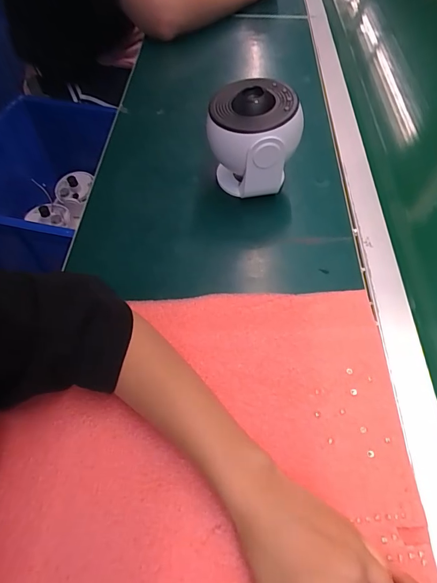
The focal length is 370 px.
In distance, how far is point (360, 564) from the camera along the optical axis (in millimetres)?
238

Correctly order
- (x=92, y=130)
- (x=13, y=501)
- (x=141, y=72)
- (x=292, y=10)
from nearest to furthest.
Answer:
(x=13, y=501)
(x=141, y=72)
(x=292, y=10)
(x=92, y=130)

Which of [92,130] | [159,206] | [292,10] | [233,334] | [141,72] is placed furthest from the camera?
[92,130]

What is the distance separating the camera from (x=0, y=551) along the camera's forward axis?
10.63 inches

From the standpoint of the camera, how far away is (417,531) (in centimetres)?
27.9

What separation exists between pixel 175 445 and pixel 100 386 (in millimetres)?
81

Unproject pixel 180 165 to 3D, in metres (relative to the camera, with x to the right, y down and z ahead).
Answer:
(-0.054, -0.182, 0.535)

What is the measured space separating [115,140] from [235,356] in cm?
39.7

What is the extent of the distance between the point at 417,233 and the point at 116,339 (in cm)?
124.6

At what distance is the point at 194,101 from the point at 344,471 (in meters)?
0.59

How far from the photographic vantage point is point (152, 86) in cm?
66.5

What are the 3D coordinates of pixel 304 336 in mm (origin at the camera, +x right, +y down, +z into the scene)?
(86, 45, 372)

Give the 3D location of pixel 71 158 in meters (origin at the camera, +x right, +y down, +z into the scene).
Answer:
(-0.397, -0.359, 1.004)

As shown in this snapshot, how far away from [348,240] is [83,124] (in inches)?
31.11

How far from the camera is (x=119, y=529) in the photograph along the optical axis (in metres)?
0.28

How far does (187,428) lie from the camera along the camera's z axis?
0.28 metres

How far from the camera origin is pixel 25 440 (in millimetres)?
311

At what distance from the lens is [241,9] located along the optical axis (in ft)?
2.67

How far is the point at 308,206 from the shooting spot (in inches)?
19.85

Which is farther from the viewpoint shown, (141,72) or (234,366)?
(141,72)

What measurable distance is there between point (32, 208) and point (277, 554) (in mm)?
993

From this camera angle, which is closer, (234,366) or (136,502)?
(136,502)

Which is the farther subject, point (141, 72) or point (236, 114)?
point (141, 72)
